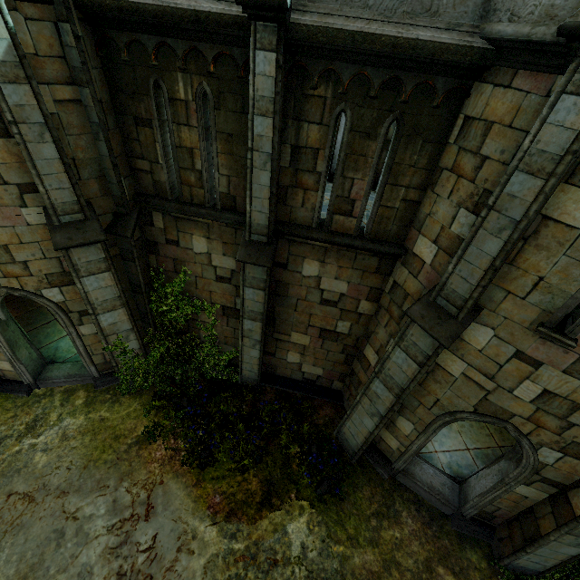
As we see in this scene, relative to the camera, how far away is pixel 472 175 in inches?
193

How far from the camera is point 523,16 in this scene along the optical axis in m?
3.69

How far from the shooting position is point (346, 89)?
5074 millimetres

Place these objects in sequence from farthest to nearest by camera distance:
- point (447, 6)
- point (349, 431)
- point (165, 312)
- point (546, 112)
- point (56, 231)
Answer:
point (165, 312), point (349, 431), point (56, 231), point (447, 6), point (546, 112)

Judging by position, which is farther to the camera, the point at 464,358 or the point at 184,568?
the point at 184,568

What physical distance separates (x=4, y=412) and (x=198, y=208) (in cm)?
871

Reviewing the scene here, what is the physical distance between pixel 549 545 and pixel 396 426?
3.57m

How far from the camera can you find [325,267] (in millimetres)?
7473

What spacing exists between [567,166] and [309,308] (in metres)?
5.91

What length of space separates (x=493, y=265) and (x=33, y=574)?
11.1 metres

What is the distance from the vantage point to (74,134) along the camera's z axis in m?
5.96

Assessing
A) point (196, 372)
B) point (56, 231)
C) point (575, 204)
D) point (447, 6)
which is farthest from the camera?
point (196, 372)

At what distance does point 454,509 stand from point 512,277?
690cm

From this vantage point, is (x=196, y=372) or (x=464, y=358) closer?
(x=464, y=358)

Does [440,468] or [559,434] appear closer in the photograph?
[559,434]

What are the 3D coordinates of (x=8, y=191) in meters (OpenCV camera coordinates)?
(-5.80, -2.03, 5.97)

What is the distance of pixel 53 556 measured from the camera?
255 inches

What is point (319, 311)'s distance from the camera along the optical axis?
8.30 metres

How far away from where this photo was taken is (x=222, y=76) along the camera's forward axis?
17.7ft

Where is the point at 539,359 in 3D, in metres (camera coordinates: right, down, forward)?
(4.26, 1.18, 4.95)

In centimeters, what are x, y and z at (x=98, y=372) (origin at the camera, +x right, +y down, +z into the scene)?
(-626, 271, 948)

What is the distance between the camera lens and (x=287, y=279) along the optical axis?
7.91 m

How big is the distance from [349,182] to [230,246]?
3.42 meters
